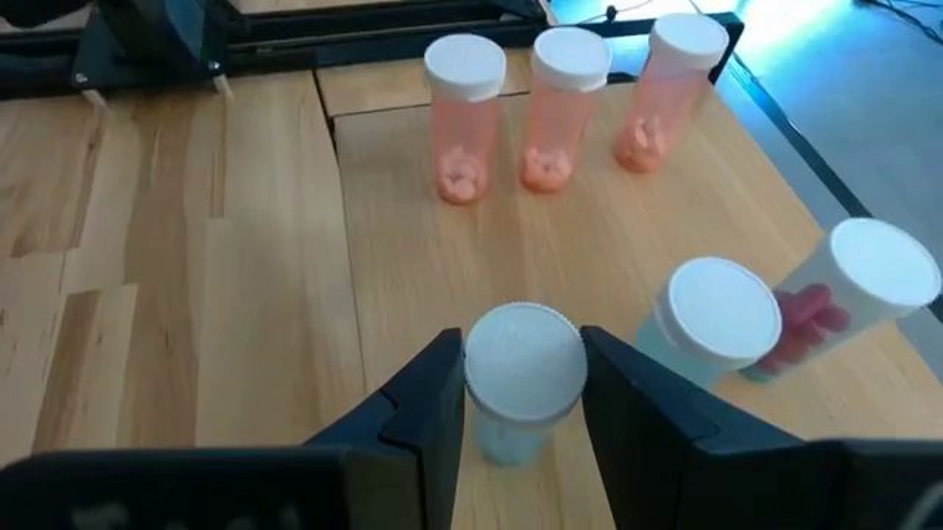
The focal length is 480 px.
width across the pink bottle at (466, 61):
23 millimeters
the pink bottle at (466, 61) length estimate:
64 millimeters
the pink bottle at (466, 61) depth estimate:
153 millimeters
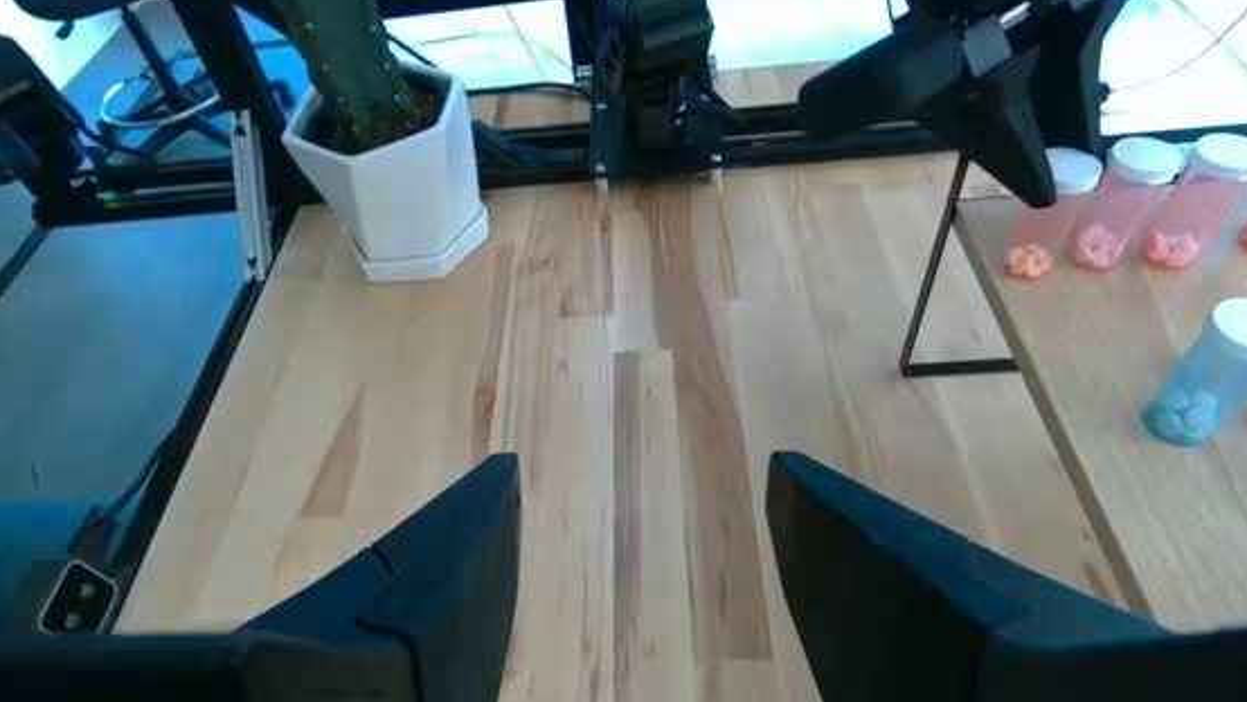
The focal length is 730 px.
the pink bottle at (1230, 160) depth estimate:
315 millimeters
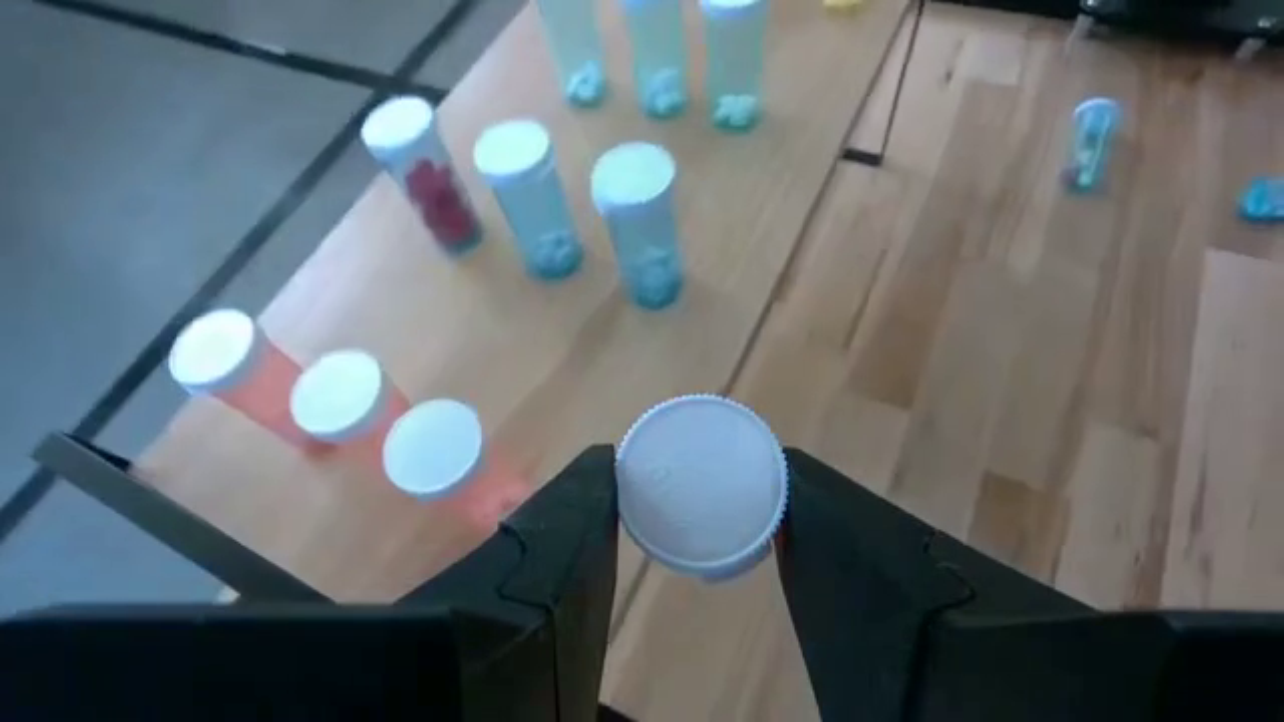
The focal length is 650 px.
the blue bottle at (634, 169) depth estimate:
201 millimeters
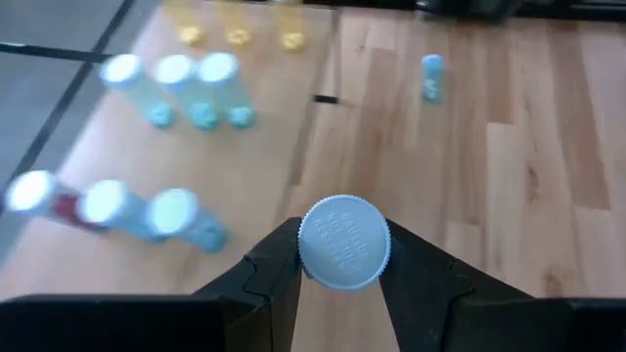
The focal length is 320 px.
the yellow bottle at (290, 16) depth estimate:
271 millimeters
